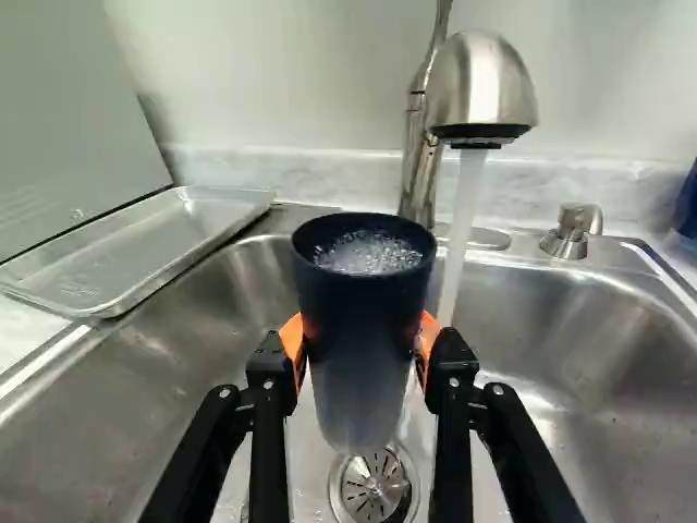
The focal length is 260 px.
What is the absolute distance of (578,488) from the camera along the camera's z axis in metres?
0.28

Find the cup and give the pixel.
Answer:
[365, 315]

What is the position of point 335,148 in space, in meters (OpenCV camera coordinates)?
(-0.039, -0.213, 0.446)

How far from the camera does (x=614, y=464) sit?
0.27 meters

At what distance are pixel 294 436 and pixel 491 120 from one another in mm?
416

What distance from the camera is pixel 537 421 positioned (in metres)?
0.35

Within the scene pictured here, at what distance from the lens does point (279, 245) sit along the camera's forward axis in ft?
1.29

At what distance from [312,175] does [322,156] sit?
40 mm

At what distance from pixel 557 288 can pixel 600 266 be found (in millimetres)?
56

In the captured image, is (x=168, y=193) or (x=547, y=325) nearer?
(x=547, y=325)

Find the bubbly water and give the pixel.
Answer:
(367, 253)

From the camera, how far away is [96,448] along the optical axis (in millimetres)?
240

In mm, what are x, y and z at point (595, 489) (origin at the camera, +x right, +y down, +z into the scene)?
(264, 242, 275)

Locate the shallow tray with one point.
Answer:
(153, 234)

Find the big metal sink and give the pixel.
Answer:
(141, 414)

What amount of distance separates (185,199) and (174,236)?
0.15 metres

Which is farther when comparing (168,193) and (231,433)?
(168,193)

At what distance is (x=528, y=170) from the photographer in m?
0.37

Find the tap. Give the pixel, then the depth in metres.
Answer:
[480, 93], 0.116 metres

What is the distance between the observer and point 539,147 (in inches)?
14.65

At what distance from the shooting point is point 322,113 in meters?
0.42

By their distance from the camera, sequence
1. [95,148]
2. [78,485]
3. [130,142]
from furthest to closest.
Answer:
[130,142]
[95,148]
[78,485]
